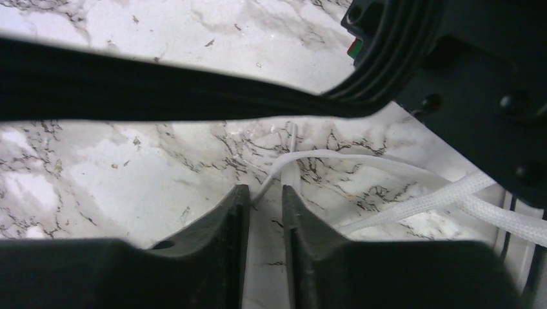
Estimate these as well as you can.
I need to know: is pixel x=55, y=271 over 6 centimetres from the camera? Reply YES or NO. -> NO
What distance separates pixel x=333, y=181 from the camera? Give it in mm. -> 151 millimetres
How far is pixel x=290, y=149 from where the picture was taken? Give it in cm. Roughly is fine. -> 16 centimetres
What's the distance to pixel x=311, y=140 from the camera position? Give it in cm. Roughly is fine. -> 16 centimetres
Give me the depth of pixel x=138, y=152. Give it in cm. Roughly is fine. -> 17 centimetres
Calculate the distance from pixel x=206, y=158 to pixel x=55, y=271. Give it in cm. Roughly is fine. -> 13 centimetres
